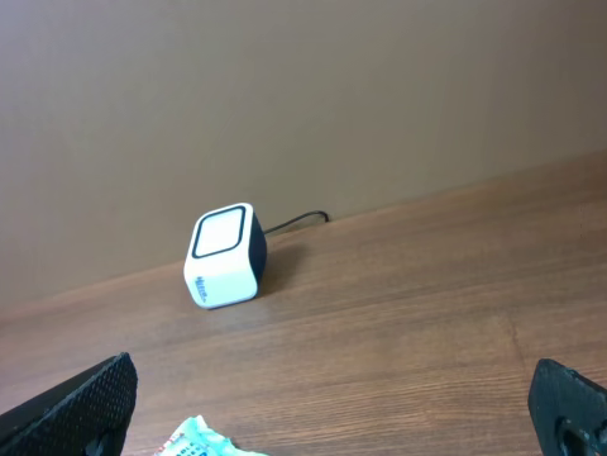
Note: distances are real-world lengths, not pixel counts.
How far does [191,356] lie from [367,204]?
33.0 centimetres

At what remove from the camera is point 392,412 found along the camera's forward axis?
0.984 feet

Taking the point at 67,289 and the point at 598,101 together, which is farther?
the point at 67,289

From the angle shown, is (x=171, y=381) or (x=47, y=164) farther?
(x=47, y=164)

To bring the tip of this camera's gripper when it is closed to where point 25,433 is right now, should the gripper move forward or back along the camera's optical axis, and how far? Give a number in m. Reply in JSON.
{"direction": "back", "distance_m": 0.029}

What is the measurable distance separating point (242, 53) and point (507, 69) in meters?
0.348

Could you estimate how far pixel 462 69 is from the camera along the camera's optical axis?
517mm

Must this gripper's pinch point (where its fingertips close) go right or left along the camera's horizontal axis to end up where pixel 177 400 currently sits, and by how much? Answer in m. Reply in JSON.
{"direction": "left", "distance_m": 0.126}

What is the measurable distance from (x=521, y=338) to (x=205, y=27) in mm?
514

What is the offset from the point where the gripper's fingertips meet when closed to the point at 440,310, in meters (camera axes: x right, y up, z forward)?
(0.122, -0.043, 0.282)

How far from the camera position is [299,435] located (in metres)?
0.314

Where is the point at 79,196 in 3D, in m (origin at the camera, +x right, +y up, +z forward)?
(-0.365, 0.051, 0.694)

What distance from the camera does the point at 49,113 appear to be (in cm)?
63.1

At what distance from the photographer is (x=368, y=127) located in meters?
0.571

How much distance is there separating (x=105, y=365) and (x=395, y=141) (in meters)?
0.539

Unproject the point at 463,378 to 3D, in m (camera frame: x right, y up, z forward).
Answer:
(0.121, -0.113, 0.302)

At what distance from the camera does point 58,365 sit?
551mm

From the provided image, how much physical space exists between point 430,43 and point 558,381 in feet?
1.696

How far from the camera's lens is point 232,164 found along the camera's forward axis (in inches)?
24.74

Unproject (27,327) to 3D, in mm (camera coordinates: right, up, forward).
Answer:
(-454, -164, 706)

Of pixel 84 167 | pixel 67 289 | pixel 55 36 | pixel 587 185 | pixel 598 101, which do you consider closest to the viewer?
pixel 587 185

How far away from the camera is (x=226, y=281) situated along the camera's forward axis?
509mm

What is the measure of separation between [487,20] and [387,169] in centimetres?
22.6

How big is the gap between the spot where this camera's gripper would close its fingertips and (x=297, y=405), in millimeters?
270

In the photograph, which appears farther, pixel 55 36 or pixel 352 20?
pixel 55 36

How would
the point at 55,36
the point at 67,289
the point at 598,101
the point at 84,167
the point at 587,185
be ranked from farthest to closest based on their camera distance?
1. the point at 67,289
2. the point at 84,167
3. the point at 55,36
4. the point at 598,101
5. the point at 587,185

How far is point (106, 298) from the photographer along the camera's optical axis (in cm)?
69.1
